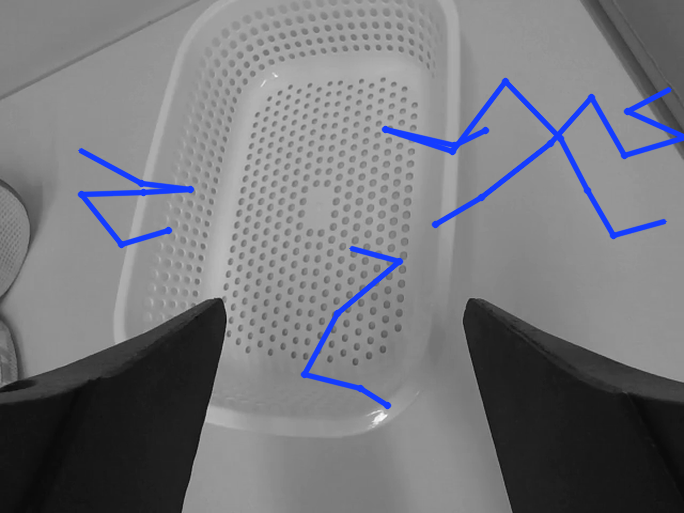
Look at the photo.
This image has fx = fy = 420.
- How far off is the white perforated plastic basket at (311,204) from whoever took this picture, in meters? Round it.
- 0.38 m
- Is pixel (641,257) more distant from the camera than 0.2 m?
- yes
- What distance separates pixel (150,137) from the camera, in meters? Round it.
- 0.46 m
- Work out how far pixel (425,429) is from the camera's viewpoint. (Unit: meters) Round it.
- 0.31 m
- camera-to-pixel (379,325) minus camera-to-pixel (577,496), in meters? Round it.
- 0.26 m
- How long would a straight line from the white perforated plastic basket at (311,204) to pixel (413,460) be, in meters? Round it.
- 0.23 m
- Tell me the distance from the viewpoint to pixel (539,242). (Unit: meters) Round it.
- 0.33 m
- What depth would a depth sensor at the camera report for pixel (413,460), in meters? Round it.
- 0.31 m
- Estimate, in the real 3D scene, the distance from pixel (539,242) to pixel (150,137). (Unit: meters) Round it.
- 0.41 m
